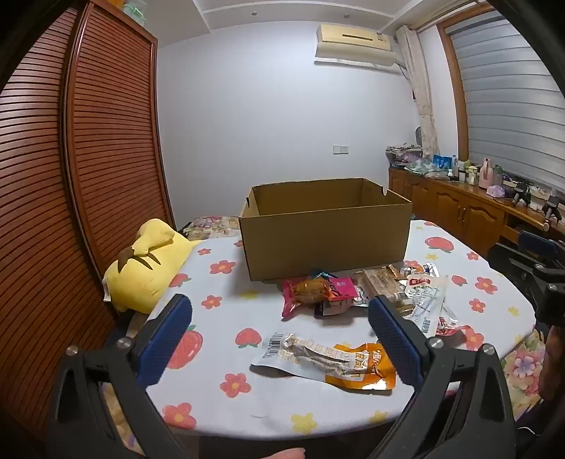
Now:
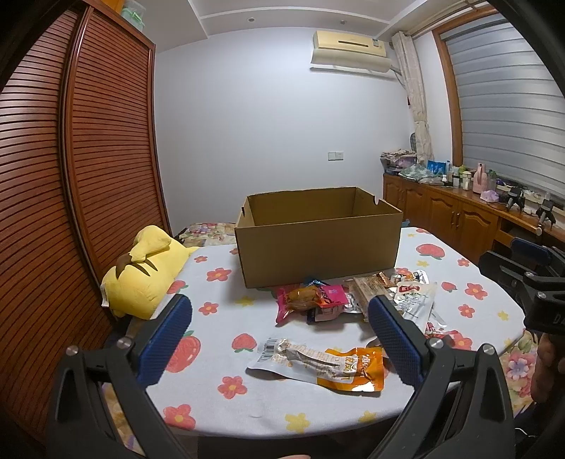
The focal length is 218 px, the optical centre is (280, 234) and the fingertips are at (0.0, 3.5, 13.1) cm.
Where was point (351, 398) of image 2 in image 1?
[361, 397]
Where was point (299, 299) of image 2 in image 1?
[306, 292]
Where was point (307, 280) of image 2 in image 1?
[314, 272]
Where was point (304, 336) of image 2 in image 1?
[311, 331]
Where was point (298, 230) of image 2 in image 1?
[305, 220]
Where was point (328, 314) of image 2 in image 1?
[336, 307]
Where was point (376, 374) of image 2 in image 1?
[388, 372]
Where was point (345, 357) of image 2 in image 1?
[355, 353]
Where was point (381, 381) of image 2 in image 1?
[393, 378]
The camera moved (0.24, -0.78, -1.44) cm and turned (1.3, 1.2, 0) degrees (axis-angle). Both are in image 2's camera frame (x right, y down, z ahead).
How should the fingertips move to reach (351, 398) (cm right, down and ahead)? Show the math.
In image 1: (361, 397)
Lens distortion: too large to triangulate
Estimated depth ≈ 18.0 cm
Right of the camera ≈ 7.9 cm
Down from the camera ≈ 18.3 cm
From the fingertips = (right, down, depth) − fingertips = (7.9, 18.3, 18.0) − (0.0, 3.5, 13.1) = (7.9, 14.8, 4.9) cm
If I closed now, would that point be between the fingertips? no
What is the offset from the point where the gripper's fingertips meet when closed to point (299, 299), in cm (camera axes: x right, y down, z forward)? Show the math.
In image 1: (306, 292)
Lens distortion: small
Without the rotation = (306, 292) rotated by (-1.3, -1.2, 0) degrees = (302, 297)
Shift in x = 302 − 299 = 3 px, too small to triangulate
Estimated depth ≈ 30.7 cm
Right of the camera ≈ 2.7 cm
Down from the camera ≈ 9.6 cm
From the fingertips = (right, down, depth) − fingertips = (2.7, 9.6, 30.7) − (0.0, 3.5, 13.1) = (2.7, 6.1, 17.6) cm
If I closed now, would that point be between the fingertips? no
